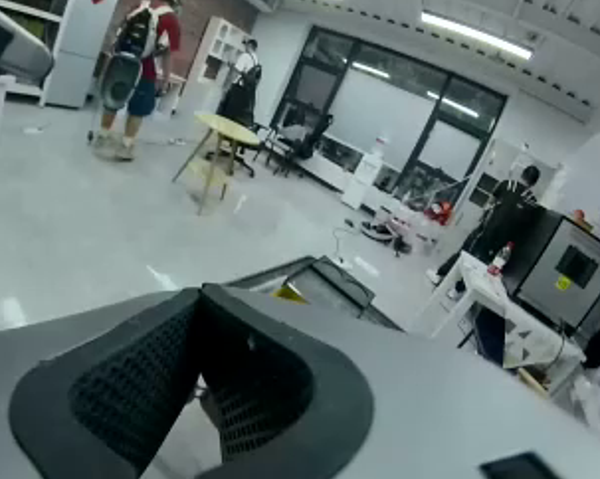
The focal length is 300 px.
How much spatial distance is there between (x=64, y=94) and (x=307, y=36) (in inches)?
172.94

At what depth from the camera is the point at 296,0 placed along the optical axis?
4547mm

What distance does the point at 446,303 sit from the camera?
321.4 centimetres

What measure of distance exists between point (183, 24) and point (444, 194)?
15.824 feet

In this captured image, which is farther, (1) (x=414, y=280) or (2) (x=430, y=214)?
(2) (x=430, y=214)

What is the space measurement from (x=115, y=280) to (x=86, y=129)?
6.678 feet

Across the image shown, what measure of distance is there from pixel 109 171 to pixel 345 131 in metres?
4.033

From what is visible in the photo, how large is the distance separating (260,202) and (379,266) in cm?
138.0

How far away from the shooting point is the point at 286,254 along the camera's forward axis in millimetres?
2531

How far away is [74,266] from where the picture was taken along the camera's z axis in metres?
1.207

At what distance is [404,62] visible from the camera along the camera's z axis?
436.8 centimetres

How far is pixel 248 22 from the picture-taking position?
15.401 feet

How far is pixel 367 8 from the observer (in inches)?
151.42

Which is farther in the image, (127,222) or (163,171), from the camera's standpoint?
(163,171)

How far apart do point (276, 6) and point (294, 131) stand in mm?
2777

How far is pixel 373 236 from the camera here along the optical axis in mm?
3923

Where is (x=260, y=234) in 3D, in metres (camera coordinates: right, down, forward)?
(-0.327, -0.036, 2.583)

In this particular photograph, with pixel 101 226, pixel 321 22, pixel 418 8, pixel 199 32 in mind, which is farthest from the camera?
pixel 321 22

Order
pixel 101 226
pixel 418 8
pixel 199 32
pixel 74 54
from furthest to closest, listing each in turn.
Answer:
1. pixel 199 32
2. pixel 418 8
3. pixel 74 54
4. pixel 101 226

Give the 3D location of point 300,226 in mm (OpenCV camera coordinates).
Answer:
(3, -128, 3149)

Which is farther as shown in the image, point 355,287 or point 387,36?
point 387,36

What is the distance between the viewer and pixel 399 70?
4448 millimetres

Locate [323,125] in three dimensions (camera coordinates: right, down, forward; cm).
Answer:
(43.3, -173.4, 456.9)
